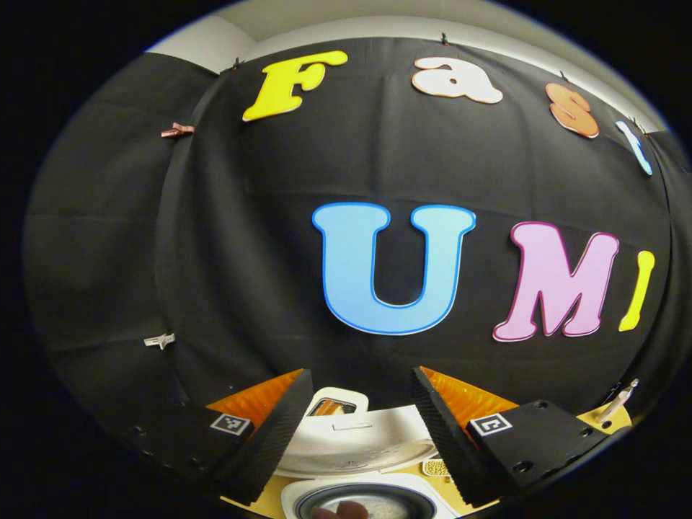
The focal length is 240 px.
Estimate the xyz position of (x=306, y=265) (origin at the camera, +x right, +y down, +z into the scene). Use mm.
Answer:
(-81, 14, 467)

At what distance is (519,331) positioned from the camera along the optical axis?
0.370m

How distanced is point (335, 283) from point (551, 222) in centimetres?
49.3

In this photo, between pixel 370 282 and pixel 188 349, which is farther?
pixel 188 349

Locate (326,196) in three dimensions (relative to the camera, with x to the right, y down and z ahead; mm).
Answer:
(-41, -143, 445)

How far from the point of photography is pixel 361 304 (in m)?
0.446

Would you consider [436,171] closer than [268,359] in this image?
Yes

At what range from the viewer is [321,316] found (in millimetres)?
472

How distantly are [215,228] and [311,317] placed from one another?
13.58 inches

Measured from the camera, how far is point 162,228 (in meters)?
0.504

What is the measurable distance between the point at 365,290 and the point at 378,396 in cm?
30.5

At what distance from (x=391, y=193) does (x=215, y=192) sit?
1.421 feet

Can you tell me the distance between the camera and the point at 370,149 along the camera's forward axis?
41.9 centimetres

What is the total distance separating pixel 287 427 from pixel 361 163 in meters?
0.467

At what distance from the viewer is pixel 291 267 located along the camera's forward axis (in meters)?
0.476

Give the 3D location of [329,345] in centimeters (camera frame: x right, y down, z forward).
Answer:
(-3.8, 21.5, 47.5)

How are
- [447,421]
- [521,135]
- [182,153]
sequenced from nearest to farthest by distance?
[447,421], [521,135], [182,153]

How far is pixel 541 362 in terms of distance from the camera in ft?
1.135

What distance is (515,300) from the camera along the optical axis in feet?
1.222

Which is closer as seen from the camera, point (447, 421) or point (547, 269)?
point (447, 421)

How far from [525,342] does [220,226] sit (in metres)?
0.781

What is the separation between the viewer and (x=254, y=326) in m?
0.510

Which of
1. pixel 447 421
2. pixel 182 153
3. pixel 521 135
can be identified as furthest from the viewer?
pixel 182 153
